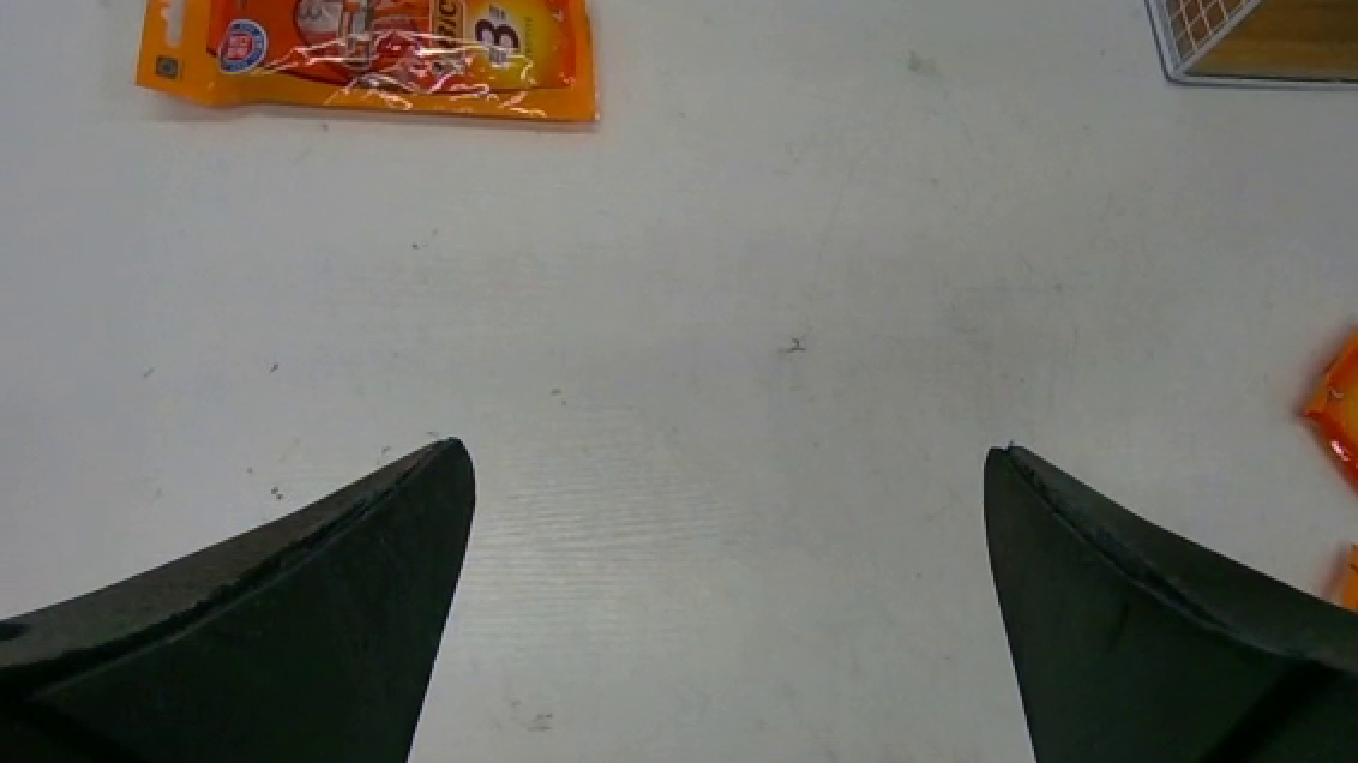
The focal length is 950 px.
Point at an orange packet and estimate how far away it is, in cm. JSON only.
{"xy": [243, 29], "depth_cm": 39.4}
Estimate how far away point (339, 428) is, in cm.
37.5
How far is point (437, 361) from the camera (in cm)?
39.1
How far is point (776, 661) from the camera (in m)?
0.380
